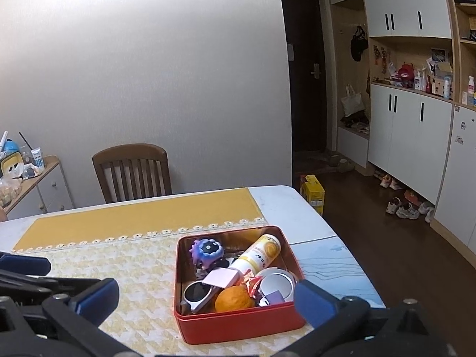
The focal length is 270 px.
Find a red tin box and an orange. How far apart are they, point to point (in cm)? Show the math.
Red tin box: pixel (204, 328), depth ≈ 32.4 cm
Orange: pixel (232, 299), depth ≈ 33.6 cm
Gap across the image ≈ 5.1 cm
Depth gap = 33.6 − 32.4 = 1.2 cm
Total distance = √(gap across the image² + depth gap²) = √(5.1² + 1.2²) = 5.2 cm
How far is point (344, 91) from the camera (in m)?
2.520
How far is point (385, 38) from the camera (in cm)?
154.2
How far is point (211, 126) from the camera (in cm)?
130.7
